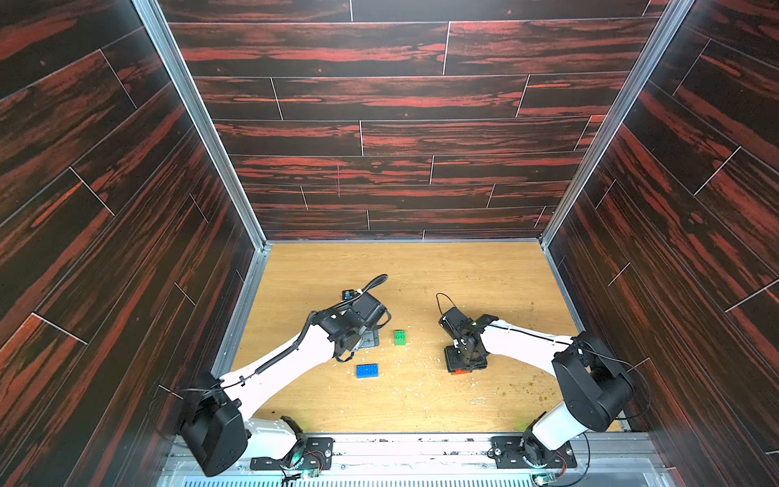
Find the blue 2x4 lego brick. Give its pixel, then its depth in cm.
(369, 371), 86.9 cm
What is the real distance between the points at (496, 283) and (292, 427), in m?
0.806
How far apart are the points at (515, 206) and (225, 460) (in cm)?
110.9
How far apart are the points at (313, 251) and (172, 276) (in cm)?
51.2
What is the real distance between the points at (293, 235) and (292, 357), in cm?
83.4
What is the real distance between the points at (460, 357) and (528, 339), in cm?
26.0
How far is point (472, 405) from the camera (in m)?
0.834
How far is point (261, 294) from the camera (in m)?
1.078
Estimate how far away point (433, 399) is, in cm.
84.0
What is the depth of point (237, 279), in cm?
110.0
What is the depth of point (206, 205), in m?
0.906
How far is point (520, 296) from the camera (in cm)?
105.6
